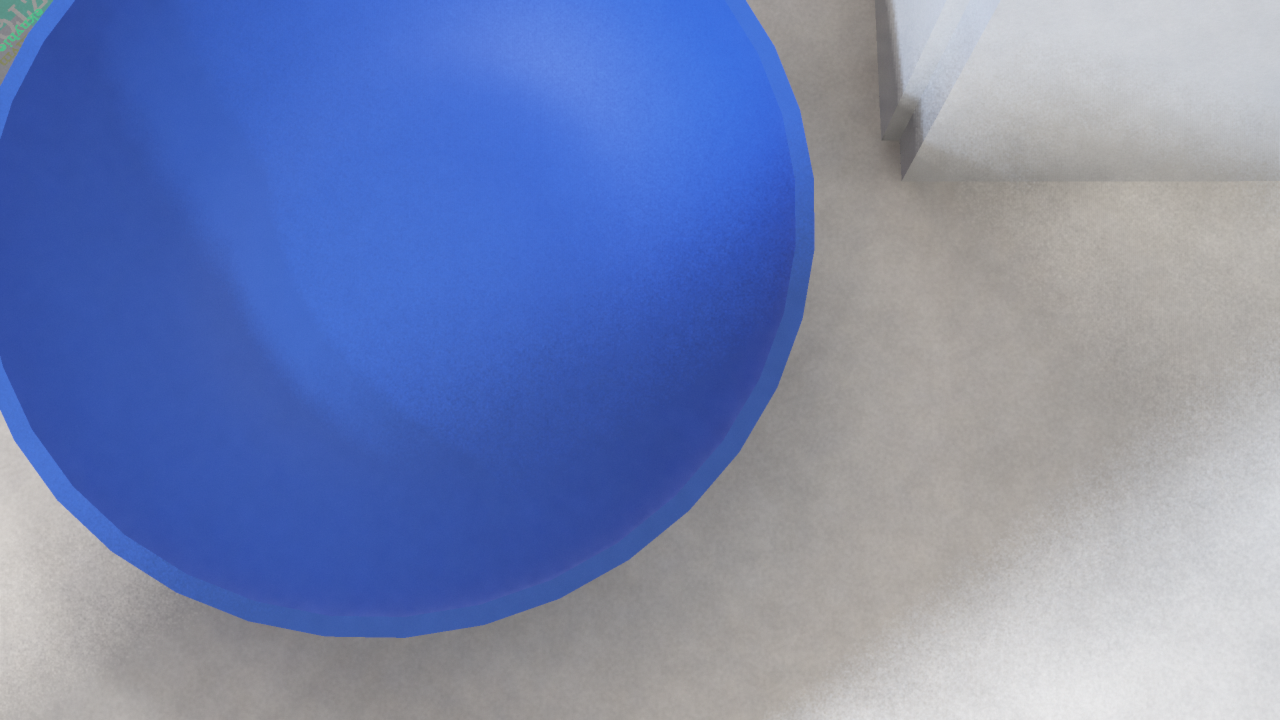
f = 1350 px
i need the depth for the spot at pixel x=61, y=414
About 21.4 centimetres.
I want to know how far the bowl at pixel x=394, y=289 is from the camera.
About 24.6 centimetres.
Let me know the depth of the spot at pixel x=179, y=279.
About 24.1 centimetres.
